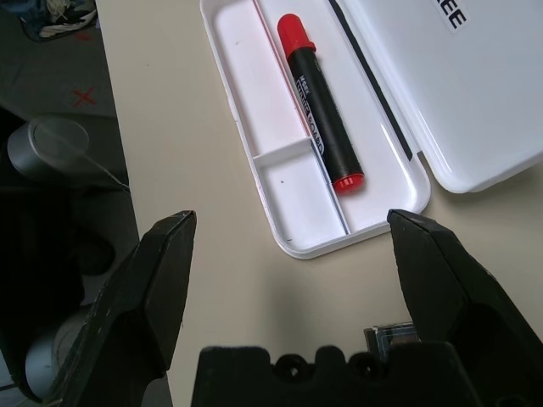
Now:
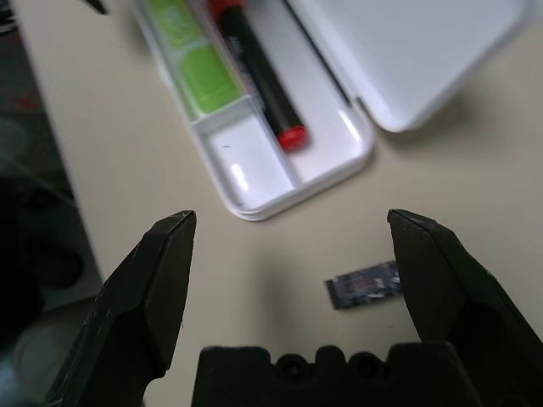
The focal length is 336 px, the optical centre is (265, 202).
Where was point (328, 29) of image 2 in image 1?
[397, 80]
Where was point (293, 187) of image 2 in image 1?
[344, 232]
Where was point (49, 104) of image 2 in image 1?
[121, 120]
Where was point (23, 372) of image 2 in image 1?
[58, 360]
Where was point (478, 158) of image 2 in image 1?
[539, 227]
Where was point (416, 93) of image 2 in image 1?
[484, 161]
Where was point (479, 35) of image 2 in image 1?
out of view
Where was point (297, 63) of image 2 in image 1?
[361, 108]
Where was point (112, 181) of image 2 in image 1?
[169, 200]
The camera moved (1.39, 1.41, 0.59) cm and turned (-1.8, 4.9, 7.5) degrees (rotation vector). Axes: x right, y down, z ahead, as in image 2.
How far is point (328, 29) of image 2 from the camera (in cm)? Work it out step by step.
Same point in image 1: (397, 80)
Lens distortion: small
Corrected for the turn = (397, 80) rotated by (1.8, -4.9, -7.5) degrees = (349, 57)
Shift in y = 57 - 29 = 28 px
Pixels from centre = 57 - 202 = -145 px
Depth = (focal length · move down - pixels from centre · move ahead) / shift = (336 · 1.41 - (-145) · 0.59) / 28 = (473.76 - (-85.55)) / 28 = 559.31 / 28 = 20.0 cm
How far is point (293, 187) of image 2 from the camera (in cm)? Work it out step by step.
Same point in image 1: (344, 232)
Lens distortion: small
Corrected for the turn = (344, 232) rotated by (1.8, -4.9, -7.5) degrees = (317, 212)
Shift in y = 212 - 187 = 25 px
Pixels from centre = 212 - 202 = 10 px
Depth = (focal length · move down - pixels from centre · move ahead) / shift = (336 · 1.41 - 10 · 0.59) / 25 = (473.76 - 5.9) / 25 = 467.86 / 25 = 18.7 cm
